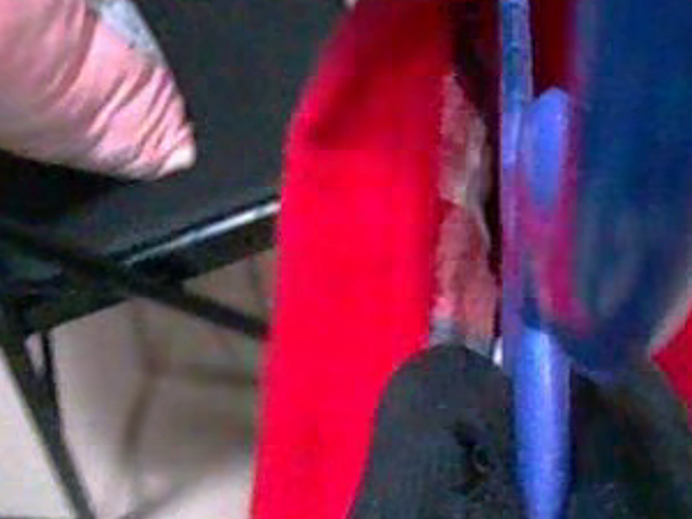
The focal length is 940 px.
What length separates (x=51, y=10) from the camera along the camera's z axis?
69.1 centimetres

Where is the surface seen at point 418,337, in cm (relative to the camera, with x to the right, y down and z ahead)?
(1.1, 1.1, 13.1)

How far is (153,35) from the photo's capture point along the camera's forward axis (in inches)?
31.99

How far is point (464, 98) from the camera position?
147mm

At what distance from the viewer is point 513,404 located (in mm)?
78

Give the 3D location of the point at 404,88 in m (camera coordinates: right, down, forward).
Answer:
(0.010, -0.027, 0.148)

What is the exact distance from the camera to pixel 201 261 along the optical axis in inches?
27.17

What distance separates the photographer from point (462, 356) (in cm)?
8.4

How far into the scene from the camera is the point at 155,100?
0.740m

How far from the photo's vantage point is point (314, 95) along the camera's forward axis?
15.2cm

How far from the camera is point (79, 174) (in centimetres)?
73.1
